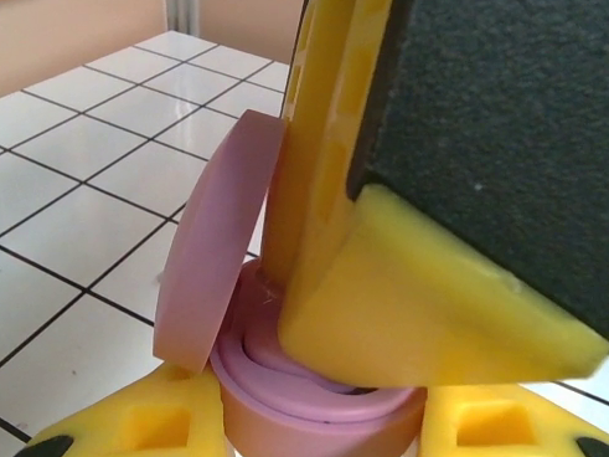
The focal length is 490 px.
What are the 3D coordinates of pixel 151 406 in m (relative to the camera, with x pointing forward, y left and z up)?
(0.070, 0.021, -0.025)

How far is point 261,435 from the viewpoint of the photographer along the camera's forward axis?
0.074 meters

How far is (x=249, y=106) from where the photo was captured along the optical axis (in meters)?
0.623

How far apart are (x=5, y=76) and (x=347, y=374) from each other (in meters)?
0.659

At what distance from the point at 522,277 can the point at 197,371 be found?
0.048 m

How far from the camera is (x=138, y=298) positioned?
36.8cm

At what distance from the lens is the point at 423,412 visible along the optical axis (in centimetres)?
7.5

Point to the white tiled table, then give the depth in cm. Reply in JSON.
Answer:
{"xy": [21, 241], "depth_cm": 39.8}

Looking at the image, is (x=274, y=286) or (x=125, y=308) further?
(x=125, y=308)

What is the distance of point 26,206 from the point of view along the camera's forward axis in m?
0.430

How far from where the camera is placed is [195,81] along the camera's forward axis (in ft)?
2.178

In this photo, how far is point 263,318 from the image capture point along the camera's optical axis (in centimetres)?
8.1

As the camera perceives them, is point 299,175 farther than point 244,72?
No

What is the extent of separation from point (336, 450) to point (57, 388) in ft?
0.954

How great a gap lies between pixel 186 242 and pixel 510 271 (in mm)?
38

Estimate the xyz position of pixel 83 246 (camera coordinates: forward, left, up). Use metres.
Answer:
(0.403, 0.181, -0.015)

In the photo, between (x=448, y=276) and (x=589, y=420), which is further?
(x=589, y=420)

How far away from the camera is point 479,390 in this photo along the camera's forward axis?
0.074 metres
